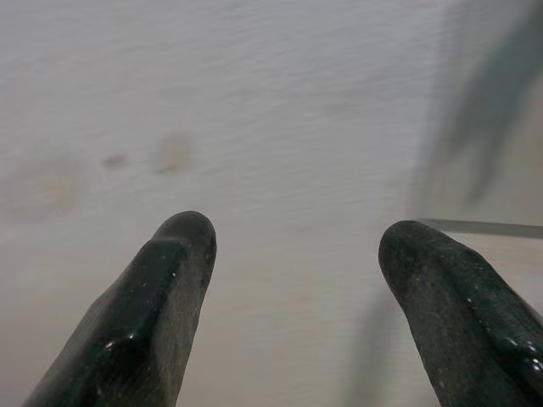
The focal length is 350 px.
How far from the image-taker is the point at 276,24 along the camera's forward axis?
0.574ft

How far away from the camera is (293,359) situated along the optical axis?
0.26 metres

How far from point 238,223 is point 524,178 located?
0.16 meters

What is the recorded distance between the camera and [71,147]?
8.71 inches

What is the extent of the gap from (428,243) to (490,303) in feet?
0.07

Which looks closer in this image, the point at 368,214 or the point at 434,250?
the point at 434,250

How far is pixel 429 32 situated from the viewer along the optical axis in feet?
0.54

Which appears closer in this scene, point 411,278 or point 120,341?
point 120,341

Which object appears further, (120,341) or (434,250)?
(434,250)

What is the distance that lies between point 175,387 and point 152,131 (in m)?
0.17

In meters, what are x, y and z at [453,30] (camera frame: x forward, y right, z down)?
(0.163, 0.085, -0.082)

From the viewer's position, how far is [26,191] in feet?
0.79

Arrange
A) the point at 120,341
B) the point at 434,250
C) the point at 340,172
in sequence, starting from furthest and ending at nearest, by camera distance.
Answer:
the point at 340,172 → the point at 434,250 → the point at 120,341

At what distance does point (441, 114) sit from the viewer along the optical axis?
180 mm

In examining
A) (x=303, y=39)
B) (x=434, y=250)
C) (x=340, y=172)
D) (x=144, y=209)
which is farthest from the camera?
(x=144, y=209)

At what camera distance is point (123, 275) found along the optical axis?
0.226 feet

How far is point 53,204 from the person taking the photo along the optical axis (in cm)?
24.1

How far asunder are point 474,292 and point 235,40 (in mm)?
166

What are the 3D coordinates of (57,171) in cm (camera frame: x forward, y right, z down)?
(23.0, -14.5, -2.1)

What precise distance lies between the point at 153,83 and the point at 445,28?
15.5 centimetres

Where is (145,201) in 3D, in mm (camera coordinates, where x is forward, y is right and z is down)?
(229, -85, -1)

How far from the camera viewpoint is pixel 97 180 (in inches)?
8.97

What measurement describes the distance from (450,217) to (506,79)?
0.252ft
